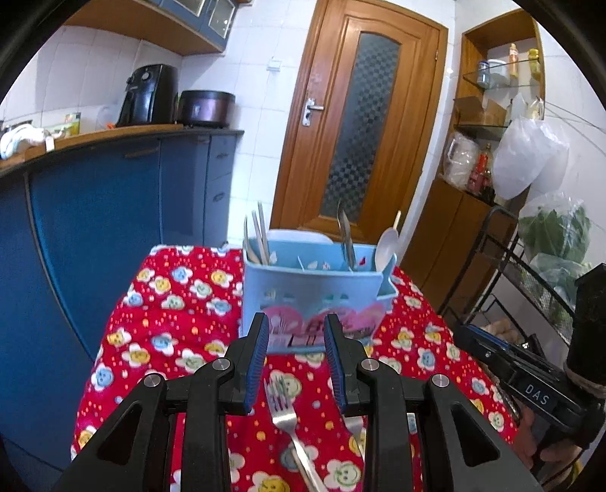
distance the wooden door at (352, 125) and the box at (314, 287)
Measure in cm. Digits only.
130.3

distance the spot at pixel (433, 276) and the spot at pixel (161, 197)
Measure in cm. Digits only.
124.5

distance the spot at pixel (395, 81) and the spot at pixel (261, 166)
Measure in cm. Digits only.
100.8

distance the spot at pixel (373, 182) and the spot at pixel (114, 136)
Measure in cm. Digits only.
135.1

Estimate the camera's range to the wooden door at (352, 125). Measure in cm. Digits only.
119.6

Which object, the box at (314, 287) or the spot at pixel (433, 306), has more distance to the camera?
spot at pixel (433, 306)

